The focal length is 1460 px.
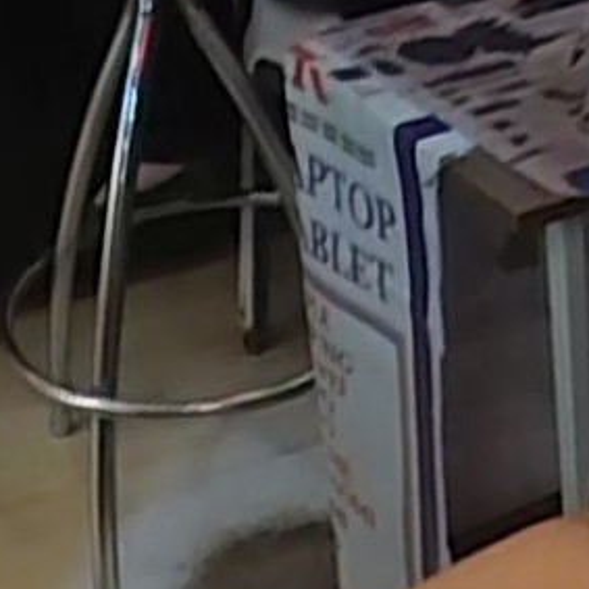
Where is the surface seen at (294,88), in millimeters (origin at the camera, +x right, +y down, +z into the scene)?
(0, -135, 954)

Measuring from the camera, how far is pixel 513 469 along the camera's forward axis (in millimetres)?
1229

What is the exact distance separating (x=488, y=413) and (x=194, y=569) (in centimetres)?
43.8

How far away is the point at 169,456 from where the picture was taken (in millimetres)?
1656

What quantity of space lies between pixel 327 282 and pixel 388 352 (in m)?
0.074

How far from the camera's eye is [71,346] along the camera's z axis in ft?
5.754

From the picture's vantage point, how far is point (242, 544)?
5.013 ft

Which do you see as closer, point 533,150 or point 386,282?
point 533,150

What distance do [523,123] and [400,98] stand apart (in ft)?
0.277

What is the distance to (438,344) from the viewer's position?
88.1 centimetres

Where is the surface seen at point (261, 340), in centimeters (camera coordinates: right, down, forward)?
(-4.3, 5.9, 189.3)

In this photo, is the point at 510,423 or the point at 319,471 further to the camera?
the point at 319,471

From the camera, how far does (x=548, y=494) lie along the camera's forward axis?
1250mm

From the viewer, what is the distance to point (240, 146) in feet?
5.642

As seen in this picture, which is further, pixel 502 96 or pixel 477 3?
pixel 477 3

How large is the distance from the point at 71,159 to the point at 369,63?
0.678m

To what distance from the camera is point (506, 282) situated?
112.7 centimetres

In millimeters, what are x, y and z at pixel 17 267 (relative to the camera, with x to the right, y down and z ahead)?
(-319, -32, 1701)

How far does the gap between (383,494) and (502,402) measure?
0.704 ft

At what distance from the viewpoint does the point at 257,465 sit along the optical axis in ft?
5.323

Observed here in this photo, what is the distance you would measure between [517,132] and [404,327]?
16.4 centimetres

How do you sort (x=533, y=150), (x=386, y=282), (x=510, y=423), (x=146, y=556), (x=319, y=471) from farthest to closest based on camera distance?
1. (x=319, y=471)
2. (x=146, y=556)
3. (x=510, y=423)
4. (x=386, y=282)
5. (x=533, y=150)

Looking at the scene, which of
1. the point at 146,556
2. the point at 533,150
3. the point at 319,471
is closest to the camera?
the point at 533,150
